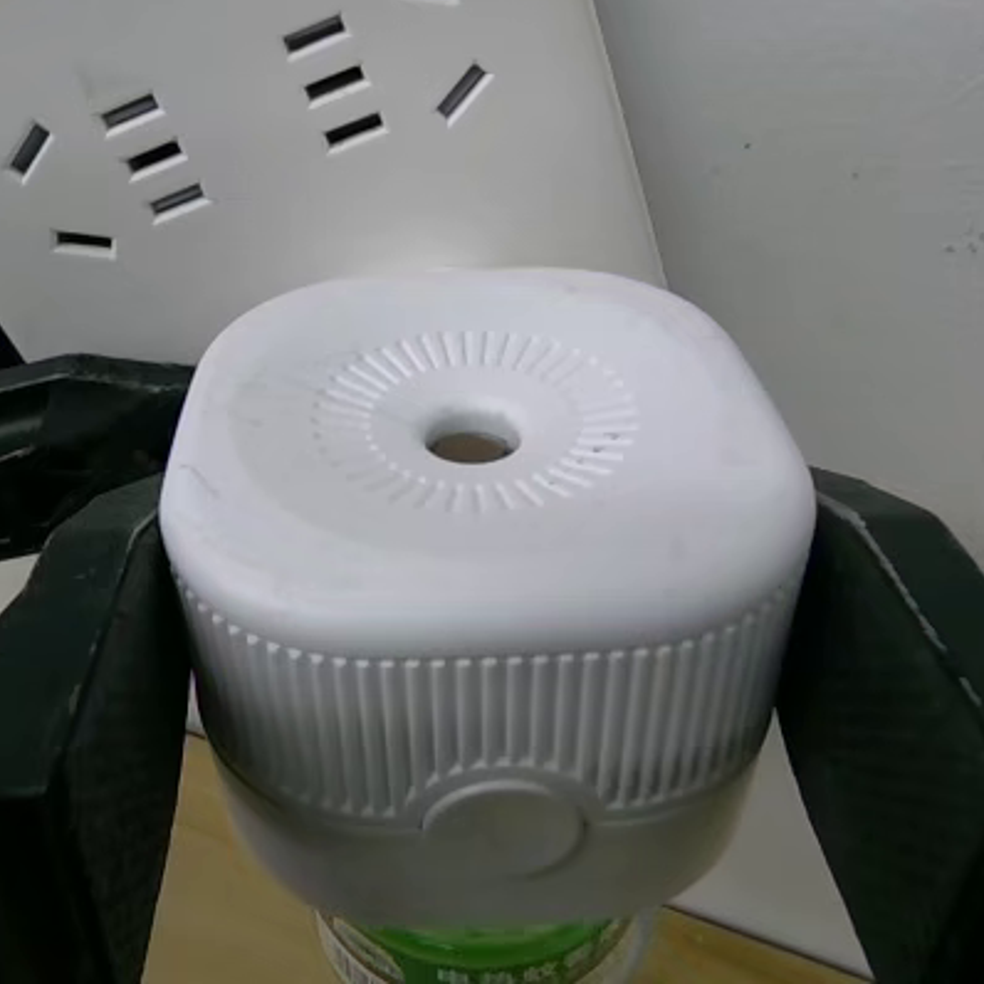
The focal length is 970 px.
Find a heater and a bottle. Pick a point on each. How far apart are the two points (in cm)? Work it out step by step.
Heater: at (485, 542), depth ≈ 7.2 cm
Bottle: at (475, 950), depth ≈ 9.2 cm
Gap across the image ≈ 4.2 cm
Depth gap = 9.2 − 7.2 = 2.0 cm
Straight-line distance = √(gap across the image² + depth gap²) = √(4.2² + 2.0²) = 4.7 cm
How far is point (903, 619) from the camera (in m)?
0.068
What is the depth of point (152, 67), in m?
0.111
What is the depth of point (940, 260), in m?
0.146
